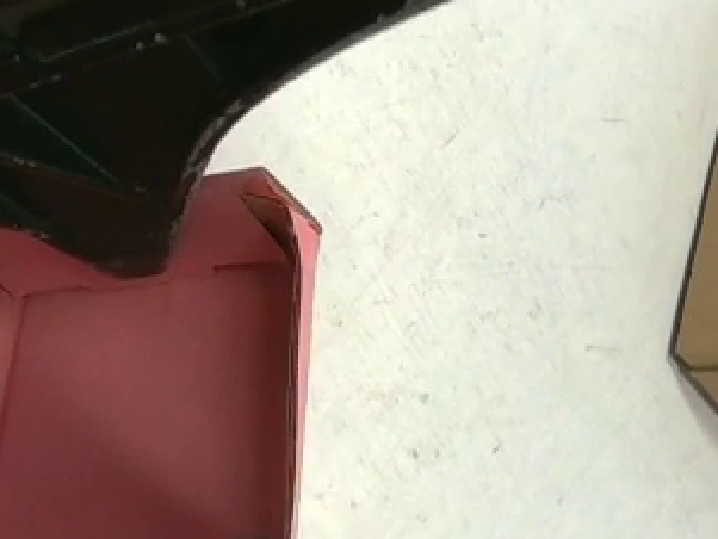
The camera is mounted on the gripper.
Along the camera's viewing axis, the spot at pixel x=299, y=299 is 15.5 centimetres out.
The 3D distance between the spot at pixel x=299, y=299 and the spot at pixel x=685, y=158 comes to 32.4 centimetres.
Along the optical axis, the spot at pixel x=564, y=165 is offset behind the spot at pixel x=15, y=256 by 18.4 centimetres.
The distance from the camera to the spot at pixel x=700, y=91 comes out to 45.3 centimetres.
The spot at pixel x=597, y=196 has a depth from the camera of 38.1 centimetres.
The 3D distance between the spot at pixel x=15, y=256 and the spot at pixel x=597, y=196 comes to 25.8 centimetres.
Measured from the camera, the spot at pixel x=263, y=308 is 16.3 centimetres away.
Looking through the camera, the spot at pixel x=685, y=158 is about 43.4 centimetres away.
